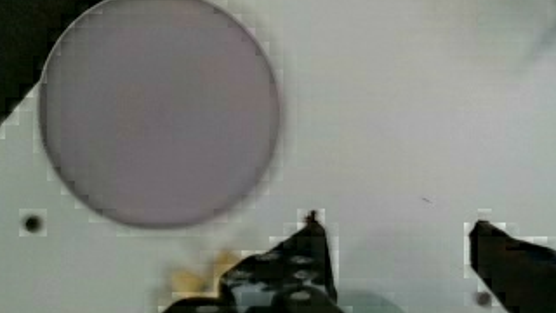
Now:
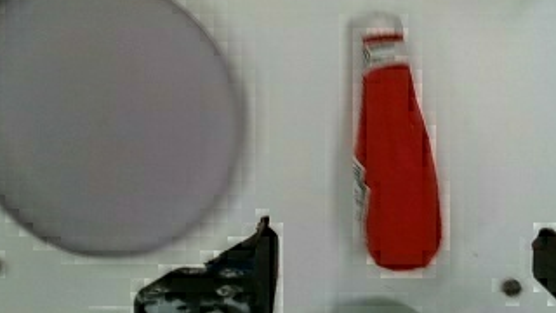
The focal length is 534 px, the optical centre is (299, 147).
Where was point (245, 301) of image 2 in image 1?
on the gripper
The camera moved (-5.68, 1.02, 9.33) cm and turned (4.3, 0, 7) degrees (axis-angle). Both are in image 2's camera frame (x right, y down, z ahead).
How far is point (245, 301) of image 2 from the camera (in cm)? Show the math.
Match in image 1: it moves with the camera, so can't triangulate
Depth by eye ~ 11.1 cm
